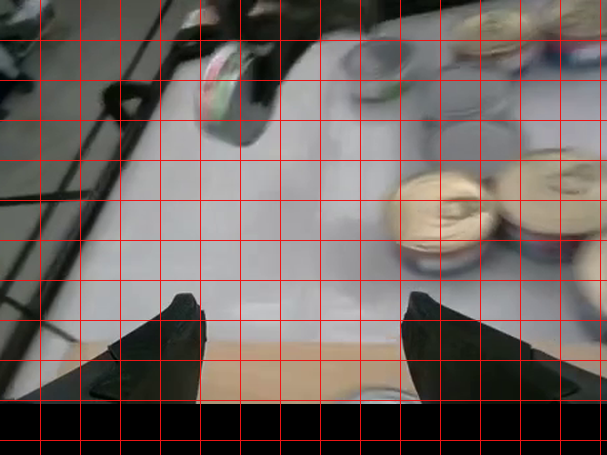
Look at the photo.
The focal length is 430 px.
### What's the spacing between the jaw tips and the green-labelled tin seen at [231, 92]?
27.2 cm

